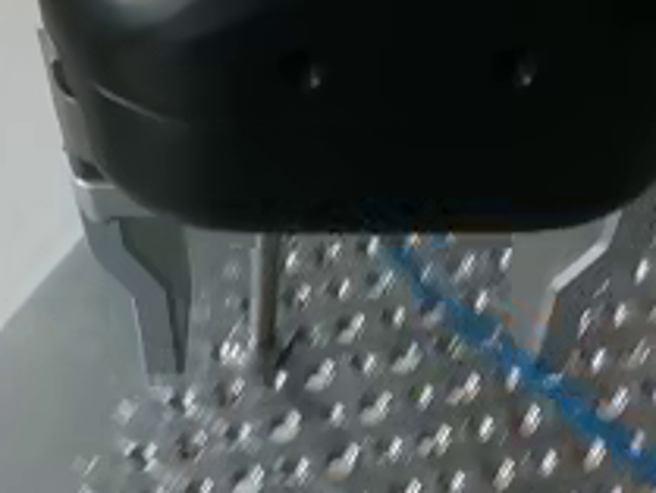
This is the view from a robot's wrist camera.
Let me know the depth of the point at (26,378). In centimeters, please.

28.3

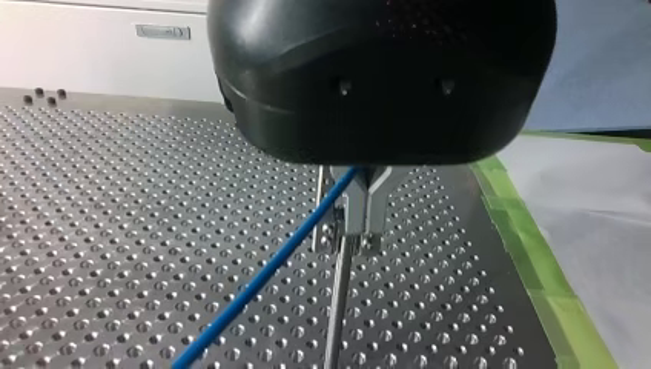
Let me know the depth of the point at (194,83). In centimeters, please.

110.9

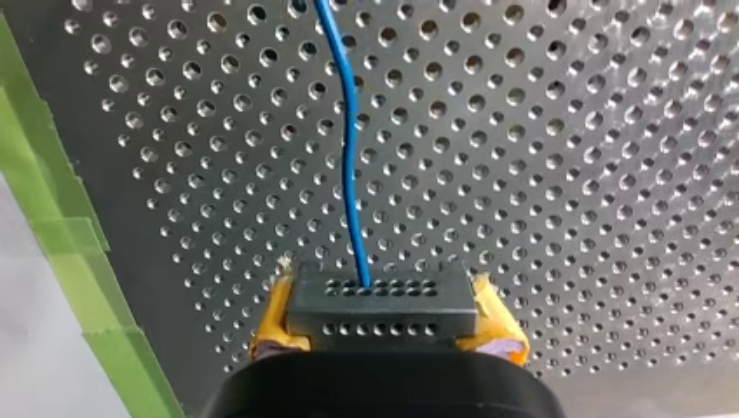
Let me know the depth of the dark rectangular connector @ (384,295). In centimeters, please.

11.9

